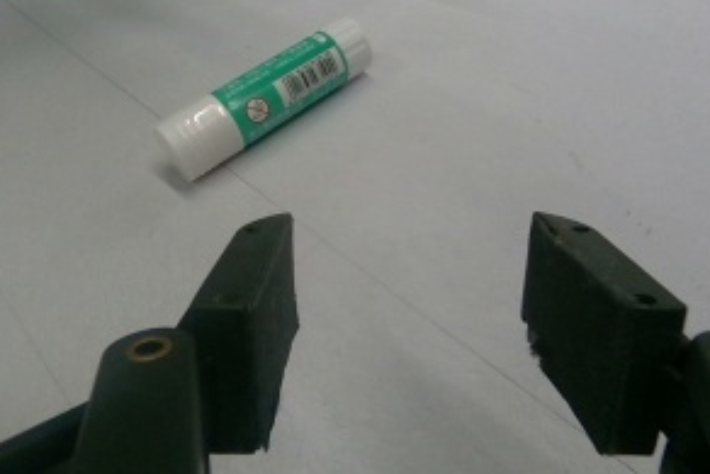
To grasp the glue stick, the gripper must open about 25 mm.
The estimated length of the glue stick is 94 mm.
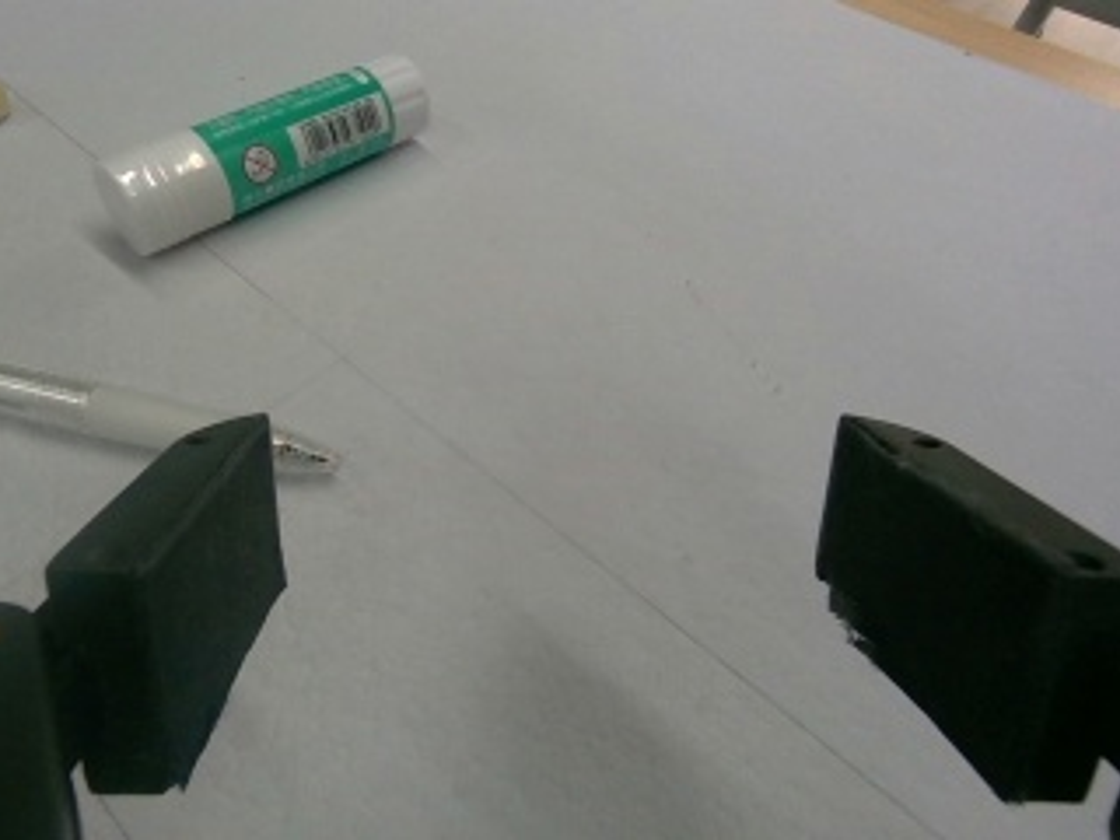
To grasp the green glue stick, the gripper must open about 24 mm.
The estimated length of the green glue stick is 97 mm.
